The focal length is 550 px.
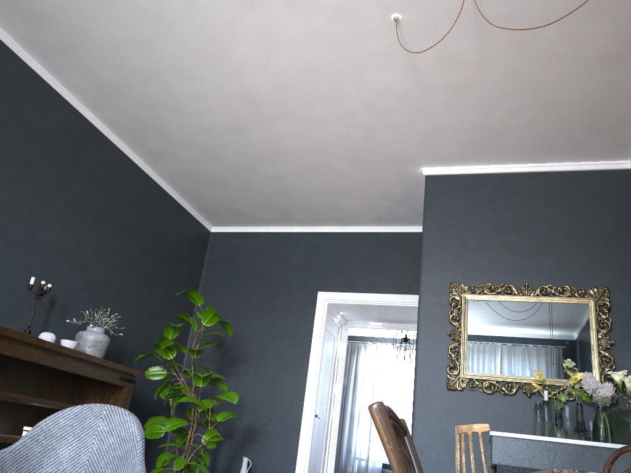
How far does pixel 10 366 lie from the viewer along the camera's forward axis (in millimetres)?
3535

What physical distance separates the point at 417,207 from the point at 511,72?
195 cm

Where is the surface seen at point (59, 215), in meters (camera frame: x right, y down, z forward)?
(-1.87, -0.22, 3.99)

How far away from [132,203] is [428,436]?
3.11 meters

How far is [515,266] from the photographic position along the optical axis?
3.95 meters

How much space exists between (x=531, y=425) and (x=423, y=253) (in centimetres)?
140

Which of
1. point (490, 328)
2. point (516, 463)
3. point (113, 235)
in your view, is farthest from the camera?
point (113, 235)

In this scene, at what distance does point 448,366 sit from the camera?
3770 millimetres

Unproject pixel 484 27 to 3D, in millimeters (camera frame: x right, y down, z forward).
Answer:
(924, -1190, 2983)

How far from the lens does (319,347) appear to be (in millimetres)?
5288

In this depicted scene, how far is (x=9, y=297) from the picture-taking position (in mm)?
3580

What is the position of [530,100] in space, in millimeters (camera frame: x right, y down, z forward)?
(1380, -926, 3501)

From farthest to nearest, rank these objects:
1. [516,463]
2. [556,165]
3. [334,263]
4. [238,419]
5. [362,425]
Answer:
[362,425]
[334,263]
[238,419]
[556,165]
[516,463]

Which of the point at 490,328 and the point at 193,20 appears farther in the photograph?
the point at 490,328

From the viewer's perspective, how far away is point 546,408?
3.36 meters

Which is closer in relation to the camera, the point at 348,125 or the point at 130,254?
the point at 348,125

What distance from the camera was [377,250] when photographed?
5.53 meters

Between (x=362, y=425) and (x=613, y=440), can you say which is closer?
(x=613, y=440)

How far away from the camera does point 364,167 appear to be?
454cm

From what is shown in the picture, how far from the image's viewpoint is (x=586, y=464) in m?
2.84

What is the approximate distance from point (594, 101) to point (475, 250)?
1276 mm

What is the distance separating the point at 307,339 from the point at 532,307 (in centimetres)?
230

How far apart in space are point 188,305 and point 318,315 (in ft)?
4.61
